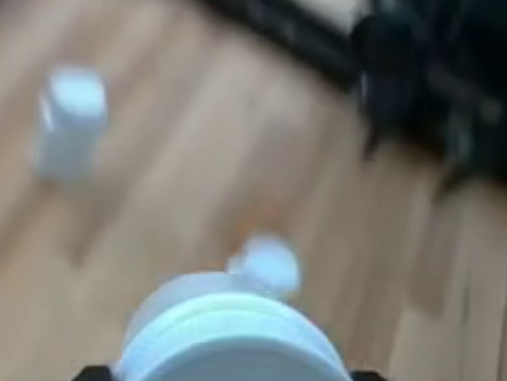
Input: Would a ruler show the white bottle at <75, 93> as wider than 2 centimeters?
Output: yes
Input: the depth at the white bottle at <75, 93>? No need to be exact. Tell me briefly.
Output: That's 44 centimeters.
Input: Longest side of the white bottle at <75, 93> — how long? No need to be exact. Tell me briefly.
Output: That's around 7 centimeters.
